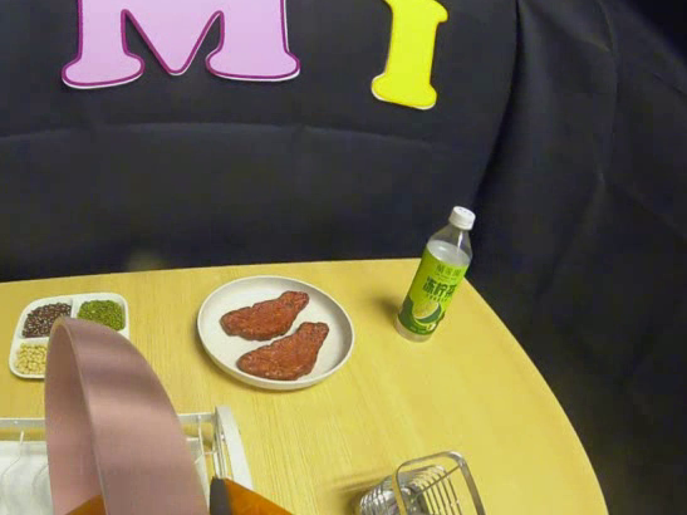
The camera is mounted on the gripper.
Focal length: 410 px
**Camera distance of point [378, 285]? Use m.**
0.702 m

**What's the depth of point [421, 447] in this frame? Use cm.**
43.2 cm

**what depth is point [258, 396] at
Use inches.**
17.1 in

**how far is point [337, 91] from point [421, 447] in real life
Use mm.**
611 mm

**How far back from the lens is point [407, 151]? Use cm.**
80.2 cm

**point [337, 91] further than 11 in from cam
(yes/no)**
yes

